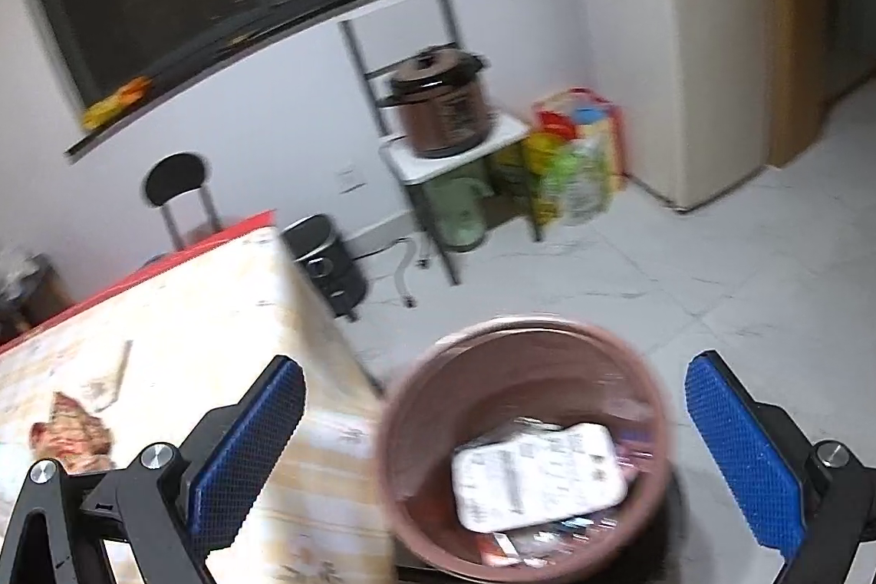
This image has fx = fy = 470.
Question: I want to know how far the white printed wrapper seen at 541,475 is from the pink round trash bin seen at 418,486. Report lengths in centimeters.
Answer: ~13.8 centimeters

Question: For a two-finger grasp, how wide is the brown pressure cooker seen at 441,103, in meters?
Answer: About 0.261 meters, judging by the image.

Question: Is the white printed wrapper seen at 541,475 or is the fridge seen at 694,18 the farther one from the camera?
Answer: the fridge

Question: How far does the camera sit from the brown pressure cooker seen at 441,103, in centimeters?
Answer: Estimated at 123.3 centimeters.

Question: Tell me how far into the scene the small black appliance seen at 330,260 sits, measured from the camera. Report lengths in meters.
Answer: The small black appliance seen at 330,260 sits about 1.477 meters away.

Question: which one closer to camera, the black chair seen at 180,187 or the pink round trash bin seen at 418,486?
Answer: It looks like the pink round trash bin is nearer.

